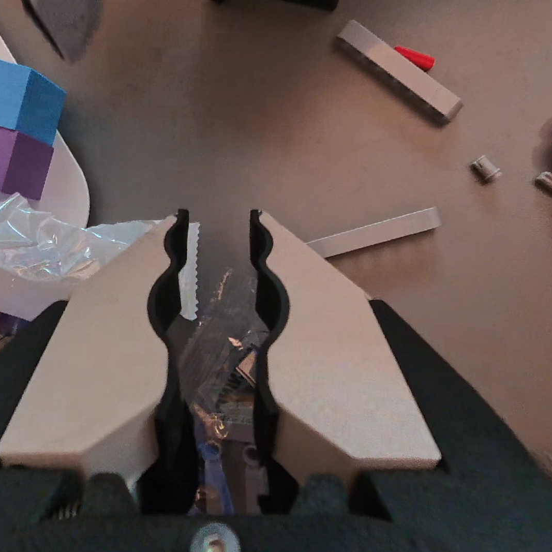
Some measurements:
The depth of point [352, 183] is 0.175 m.
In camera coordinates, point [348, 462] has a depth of 0.066 m.
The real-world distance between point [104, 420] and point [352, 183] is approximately 0.138 m.
